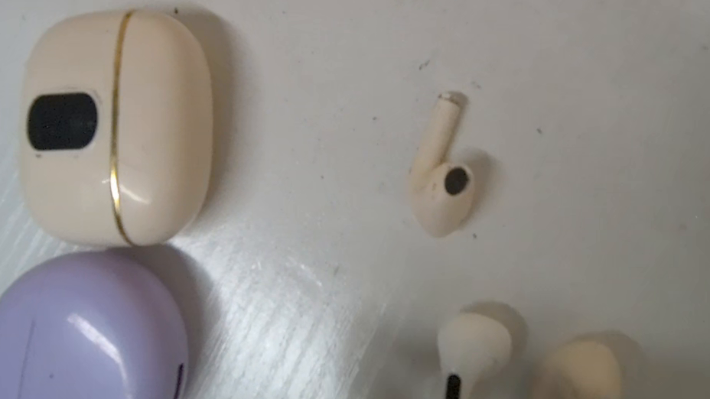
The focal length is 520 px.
[request] Which would take more wrapping paper to cover completely, the small white stemmed earbud seen at (578,380) or the cream case seen at (119,90)?
[reply] the cream case
[request] Moving the small white stemmed earbud seen at (578,380) which way, right or left, would make it more off-centre in the picture?
[reply] right
[request] If a robot planned a grasp for the cream case seen at (119,90) assuming it was the size of the small white stemmed earbud seen at (578,380), would it underestimate or overestimate the object's width?
[reply] underestimate
